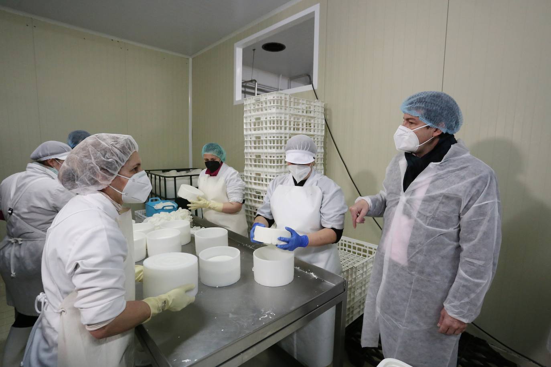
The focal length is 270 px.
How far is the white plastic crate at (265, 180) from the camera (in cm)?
234.6
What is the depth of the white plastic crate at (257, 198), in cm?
242.2
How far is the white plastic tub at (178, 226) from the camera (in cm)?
159.0
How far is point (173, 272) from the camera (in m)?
0.96
